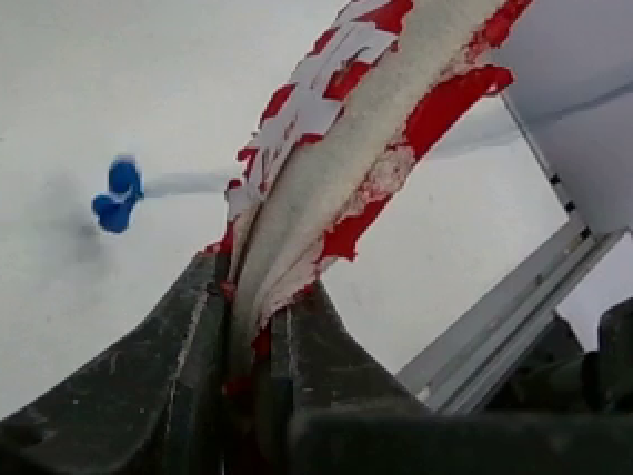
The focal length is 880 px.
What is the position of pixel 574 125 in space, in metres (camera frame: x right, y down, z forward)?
(0.251, -0.110, 0.852)

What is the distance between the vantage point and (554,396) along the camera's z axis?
2.022ft

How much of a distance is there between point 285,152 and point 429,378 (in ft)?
1.60

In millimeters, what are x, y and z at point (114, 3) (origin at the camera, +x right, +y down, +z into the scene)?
(-123, -143, 519)

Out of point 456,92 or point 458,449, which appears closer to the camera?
point 458,449

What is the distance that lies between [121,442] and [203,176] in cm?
45.3

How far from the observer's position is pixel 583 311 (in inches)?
29.73

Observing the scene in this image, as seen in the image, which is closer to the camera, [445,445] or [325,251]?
[445,445]

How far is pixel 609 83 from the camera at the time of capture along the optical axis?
2.692ft

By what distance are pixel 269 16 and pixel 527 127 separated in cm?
36.0

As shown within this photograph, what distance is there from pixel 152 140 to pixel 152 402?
43.2cm

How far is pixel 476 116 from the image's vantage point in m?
0.76

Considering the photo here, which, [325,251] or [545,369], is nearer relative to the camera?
[325,251]

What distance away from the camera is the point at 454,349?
0.62m

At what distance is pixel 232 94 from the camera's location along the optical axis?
562 millimetres

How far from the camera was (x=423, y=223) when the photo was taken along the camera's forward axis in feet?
2.15

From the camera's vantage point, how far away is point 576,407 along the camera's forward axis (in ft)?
1.98

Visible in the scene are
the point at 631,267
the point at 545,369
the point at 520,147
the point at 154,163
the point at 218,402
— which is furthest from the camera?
the point at 631,267

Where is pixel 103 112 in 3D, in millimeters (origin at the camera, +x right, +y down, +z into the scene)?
(-120, -71, 486)

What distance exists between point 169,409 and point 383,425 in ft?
0.17

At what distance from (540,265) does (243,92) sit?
1.061 feet

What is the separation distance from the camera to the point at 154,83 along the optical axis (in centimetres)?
52.0

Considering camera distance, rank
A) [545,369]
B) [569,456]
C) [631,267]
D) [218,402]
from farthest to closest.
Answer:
[631,267] → [545,369] → [218,402] → [569,456]
